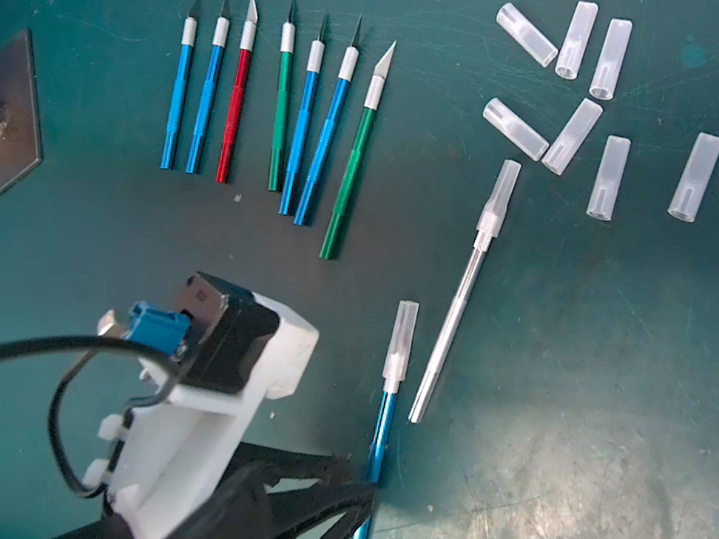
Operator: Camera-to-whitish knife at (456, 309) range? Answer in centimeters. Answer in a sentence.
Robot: Along the camera's viewing axis, the whitish knife at (456, 309) is 27.6 cm out.
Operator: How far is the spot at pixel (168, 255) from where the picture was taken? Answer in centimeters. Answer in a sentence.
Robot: The camera depth at the spot at pixel (168, 255) is 42.0 cm.
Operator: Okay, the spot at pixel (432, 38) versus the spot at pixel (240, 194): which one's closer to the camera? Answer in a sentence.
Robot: Between the spot at pixel (432, 38) and the spot at pixel (240, 194), the one that comes first in depth is the spot at pixel (432, 38).
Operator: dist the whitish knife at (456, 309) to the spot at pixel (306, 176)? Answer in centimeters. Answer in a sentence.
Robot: A string stretched from the whitish knife at (456, 309) to the spot at pixel (306, 176) would measure 14.0 cm.
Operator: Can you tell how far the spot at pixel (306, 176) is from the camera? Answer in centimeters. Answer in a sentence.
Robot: The spot at pixel (306, 176) has a depth from the camera of 35.2 cm.
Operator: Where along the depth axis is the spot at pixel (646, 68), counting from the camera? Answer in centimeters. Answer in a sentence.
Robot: From the viewpoint of this photo, the spot at pixel (646, 68) is 22.5 cm away.
